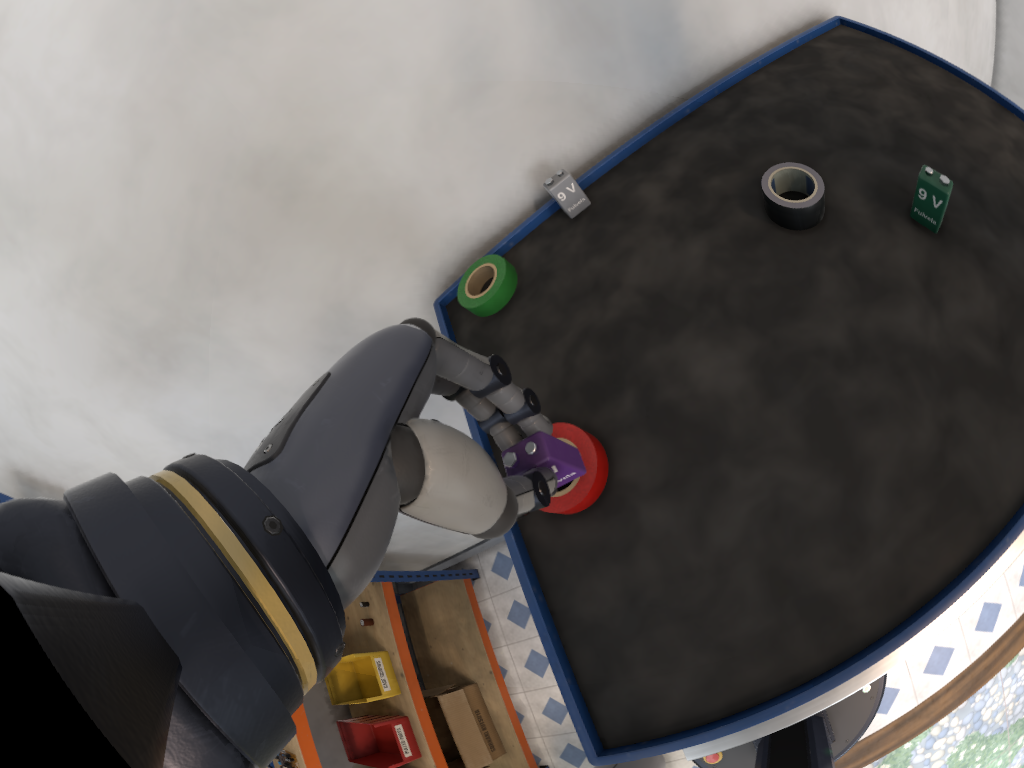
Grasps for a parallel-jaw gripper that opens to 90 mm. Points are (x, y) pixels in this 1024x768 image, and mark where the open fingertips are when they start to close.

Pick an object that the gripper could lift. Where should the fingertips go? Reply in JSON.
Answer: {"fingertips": [[751, 201], [837, 205]]}

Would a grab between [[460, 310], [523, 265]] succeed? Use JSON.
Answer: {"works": true}

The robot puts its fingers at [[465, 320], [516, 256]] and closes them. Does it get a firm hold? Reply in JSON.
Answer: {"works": true}

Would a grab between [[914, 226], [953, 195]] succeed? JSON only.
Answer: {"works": true}

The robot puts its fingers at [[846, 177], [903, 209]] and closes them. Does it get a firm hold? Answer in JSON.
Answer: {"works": false, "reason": "finger_hits_object"}

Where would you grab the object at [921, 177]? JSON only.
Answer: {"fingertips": [[893, 182], [965, 233]]}

